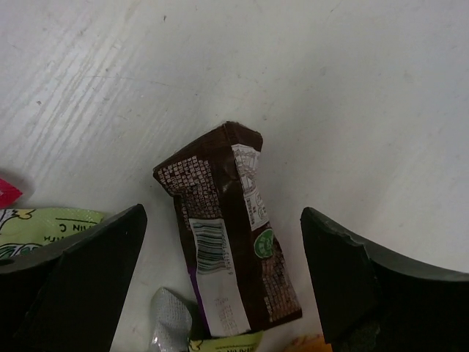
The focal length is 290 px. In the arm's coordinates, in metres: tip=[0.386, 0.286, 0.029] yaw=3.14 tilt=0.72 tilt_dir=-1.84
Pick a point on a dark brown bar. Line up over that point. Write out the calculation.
Dark brown bar: at (245, 275)
Going straight down, the gripper lands at: (222, 212)
Offset right in the picture ≈ 0.011 m
Offset up in the picture ≈ -0.032 m
Picture right, in the arm's axes = (cos(yaw), sin(yaw)) = (cos(3.14), sin(3.14)) = (-1.000, 0.002)
Picture up, in the arm's axes = (-sin(yaw), cos(yaw)) = (-0.002, -1.000)
Move = offset right × picture right + offset up × picture up = 0.011 × (-1.000, 0.002) + (-0.032) × (-0.002, -1.000) = (-0.011, 0.032) m
Target = tip + move = (0.386, 0.286) + (-0.011, 0.032) = (0.375, 0.318) m
Distance to move = √((-0.011)² + 0.032²) = 0.034 m
Lined up before moving (within 0.02 m)? 0.034 ≥ 0.02, so no
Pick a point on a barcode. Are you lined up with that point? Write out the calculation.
Barcode: at (210, 249)
Going straight down, the gripper lands at: (222, 212)
Offset right in the picture ≈ -0.007 m
Offset up in the picture ≈ -0.016 m
Picture right, in the arm's axes = (cos(yaw), sin(yaw)) = (cos(3.14), sin(3.14)) = (-1.000, 0.002)
Picture up, in the arm's axes = (-sin(yaw), cos(yaw)) = (-0.002, -1.000)
Move = offset right × picture right + offset up × picture up = -0.007 × (-1.000, 0.002) + (-0.016) × (-0.002, -1.000) = (0.007, 0.016) m
Target = tip + move = (0.386, 0.286) + (0.007, 0.016) = (0.393, 0.302) m
Distance to move = √(0.007² + 0.016²) = 0.017 m
Lined up (within 0.02 m)? 0.017 < 0.02, so yes
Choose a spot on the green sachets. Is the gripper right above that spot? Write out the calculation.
Green sachets: at (51, 220)
Going straight down, the gripper lands at: (222, 212)
Offset right in the picture ≈ -0.083 m
Offset up in the picture ≈ -0.001 m
Picture right, in the arm's axes = (cos(yaw), sin(yaw)) = (cos(3.14), sin(3.14)) = (-1.000, 0.002)
Picture up, in the arm's axes = (-sin(yaw), cos(yaw)) = (-0.002, -1.000)
Move = offset right × picture right + offset up × picture up = -0.083 × (-1.000, 0.002) + (-0.001) × (-0.002, -1.000) = (0.083, 0.001) m
Target = tip + move = (0.386, 0.286) + (0.083, 0.001) = (0.469, 0.287) m
Distance to move = √(0.083² + 0.001²) = 0.083 m
Lined up (within 0.02 m)? 0.083 ≥ 0.02, so no
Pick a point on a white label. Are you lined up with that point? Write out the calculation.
White label: at (218, 297)
Going straight down, the gripper lands at: (222, 212)
Offset right in the picture ≈ -0.003 m
Offset up in the picture ≈ -0.046 m
Picture right, in the arm's axes = (cos(yaw), sin(yaw)) = (cos(3.14), sin(3.14)) = (-1.000, 0.002)
Picture up, in the arm's axes = (-sin(yaw), cos(yaw)) = (-0.002, -1.000)
Move = offset right × picture right + offset up × picture up = -0.003 × (-1.000, 0.002) + (-0.046) × (-0.002, -1.000) = (0.003, 0.046) m
Target = tip + move = (0.386, 0.286) + (0.003, 0.046) = (0.389, 0.332) m
Distance to move = √(0.003² + 0.046²) = 0.046 m
Lined up (within 0.02 m)? 0.046 ≥ 0.02, so no
